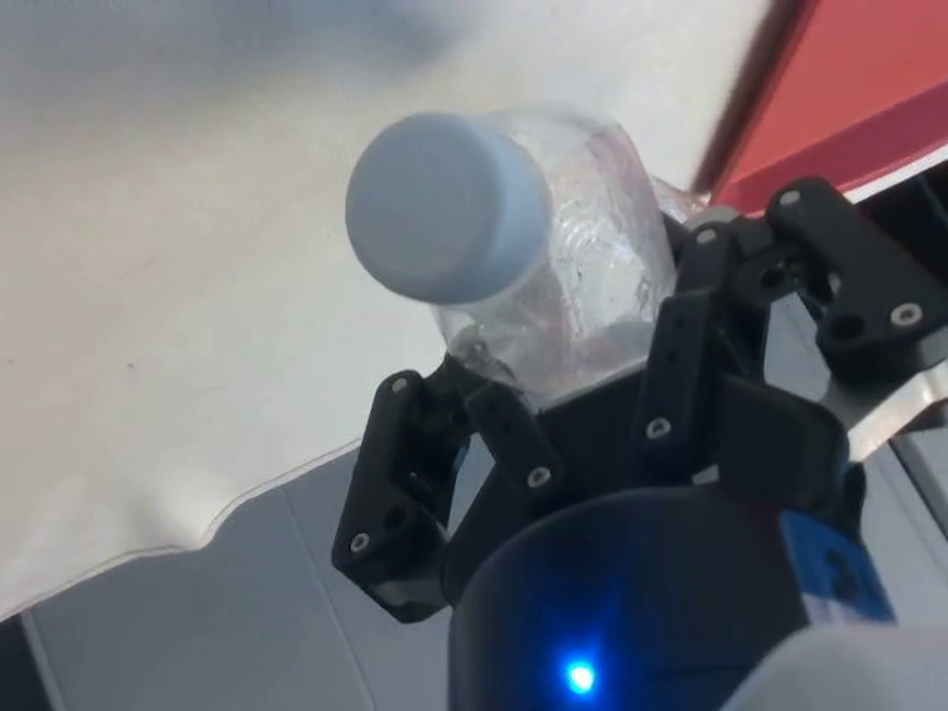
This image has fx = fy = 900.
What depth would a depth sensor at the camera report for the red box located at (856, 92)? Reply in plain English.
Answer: Its depth is about 18.5 in.
